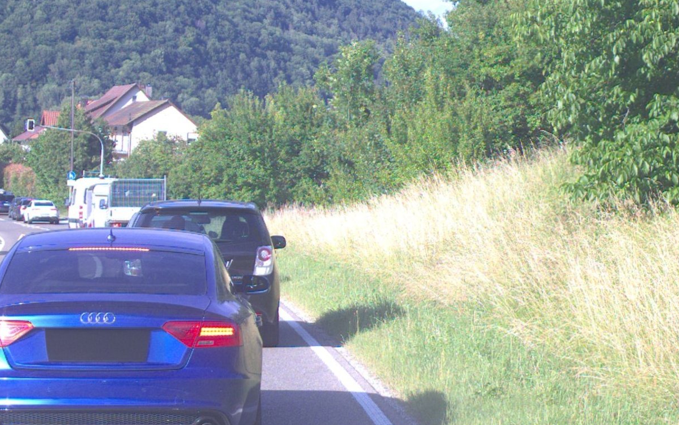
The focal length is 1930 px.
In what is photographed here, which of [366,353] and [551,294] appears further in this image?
[551,294]

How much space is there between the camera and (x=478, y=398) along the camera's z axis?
46.2 ft

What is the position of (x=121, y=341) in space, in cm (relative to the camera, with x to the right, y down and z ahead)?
(-118, 69, 1042)

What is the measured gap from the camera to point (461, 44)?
60.4 metres

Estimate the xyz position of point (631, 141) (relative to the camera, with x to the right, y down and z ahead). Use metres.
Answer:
(4.40, -1.06, 29.14)

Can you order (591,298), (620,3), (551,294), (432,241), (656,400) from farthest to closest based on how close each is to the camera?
(432,241), (620,3), (551,294), (591,298), (656,400)

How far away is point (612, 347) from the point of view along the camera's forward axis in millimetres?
16646

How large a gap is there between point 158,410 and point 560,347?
24.2ft

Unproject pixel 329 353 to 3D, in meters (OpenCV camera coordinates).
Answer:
(-0.11, 1.48, 20.47)

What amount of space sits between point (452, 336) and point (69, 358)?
10.3 meters

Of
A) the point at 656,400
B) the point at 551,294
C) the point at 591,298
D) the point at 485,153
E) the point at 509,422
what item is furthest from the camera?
the point at 485,153

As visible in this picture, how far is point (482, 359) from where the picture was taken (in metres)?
17.0

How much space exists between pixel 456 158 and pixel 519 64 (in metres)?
8.90

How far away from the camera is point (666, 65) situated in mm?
27980

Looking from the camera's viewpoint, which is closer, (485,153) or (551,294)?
(551,294)

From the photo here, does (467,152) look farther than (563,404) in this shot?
Yes

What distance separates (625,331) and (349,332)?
279 inches

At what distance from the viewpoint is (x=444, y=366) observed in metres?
16.8

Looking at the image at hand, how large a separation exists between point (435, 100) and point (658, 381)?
42.8 metres

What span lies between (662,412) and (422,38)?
44.8m

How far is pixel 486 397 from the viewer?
14.1 m

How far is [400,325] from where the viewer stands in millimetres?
22156

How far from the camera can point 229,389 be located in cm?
1040
